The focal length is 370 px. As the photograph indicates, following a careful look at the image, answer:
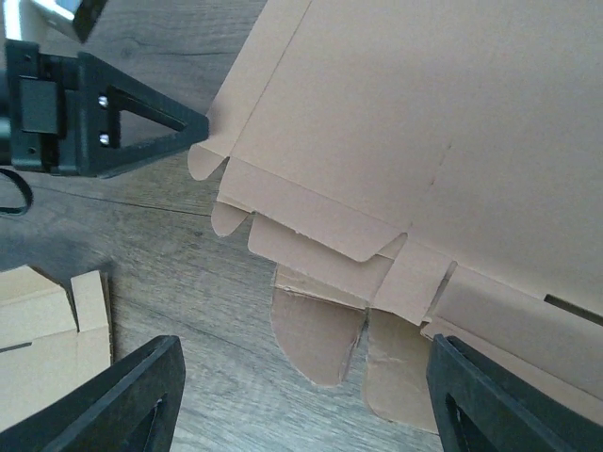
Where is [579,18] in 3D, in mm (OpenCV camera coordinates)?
(144, -107, 188)

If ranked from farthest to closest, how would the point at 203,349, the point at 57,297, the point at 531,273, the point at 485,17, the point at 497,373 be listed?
the point at 57,297
the point at 203,349
the point at 485,17
the point at 531,273
the point at 497,373

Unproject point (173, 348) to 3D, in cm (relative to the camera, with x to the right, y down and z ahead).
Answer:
(-3.0, 2.9, 8.7)

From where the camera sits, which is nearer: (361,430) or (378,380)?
(378,380)

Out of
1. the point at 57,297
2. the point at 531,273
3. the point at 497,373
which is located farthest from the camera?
the point at 57,297

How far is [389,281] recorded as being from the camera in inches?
7.54

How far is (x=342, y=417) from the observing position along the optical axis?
0.212m

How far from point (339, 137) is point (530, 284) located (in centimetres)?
12.9

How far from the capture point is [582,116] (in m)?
0.180

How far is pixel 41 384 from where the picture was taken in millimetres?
265

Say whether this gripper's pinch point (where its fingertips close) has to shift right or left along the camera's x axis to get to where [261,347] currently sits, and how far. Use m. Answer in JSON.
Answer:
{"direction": "left", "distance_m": 0.026}

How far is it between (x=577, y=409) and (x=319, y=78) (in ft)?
0.716

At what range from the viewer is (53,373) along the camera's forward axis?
26.5cm

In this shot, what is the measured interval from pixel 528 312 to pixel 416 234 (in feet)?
0.203

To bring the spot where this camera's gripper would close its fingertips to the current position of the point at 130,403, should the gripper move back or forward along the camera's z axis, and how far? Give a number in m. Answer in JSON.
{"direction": "back", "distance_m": 0.029}

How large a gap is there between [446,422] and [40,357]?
0.299 m

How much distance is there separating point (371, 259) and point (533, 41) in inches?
5.69

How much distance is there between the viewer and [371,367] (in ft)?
0.628

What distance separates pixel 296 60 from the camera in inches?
9.79

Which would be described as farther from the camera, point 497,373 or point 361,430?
point 361,430

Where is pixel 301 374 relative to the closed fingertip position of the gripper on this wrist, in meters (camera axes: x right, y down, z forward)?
(-0.001, 0.056, 0.128)

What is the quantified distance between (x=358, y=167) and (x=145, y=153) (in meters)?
0.128

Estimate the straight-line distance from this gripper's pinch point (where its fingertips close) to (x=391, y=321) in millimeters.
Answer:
117

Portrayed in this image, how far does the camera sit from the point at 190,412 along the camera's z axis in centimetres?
23.4

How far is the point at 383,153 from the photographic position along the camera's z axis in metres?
0.211

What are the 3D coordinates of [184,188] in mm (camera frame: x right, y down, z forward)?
(-87, -28, 277)

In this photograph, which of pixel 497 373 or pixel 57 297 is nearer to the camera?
pixel 497 373
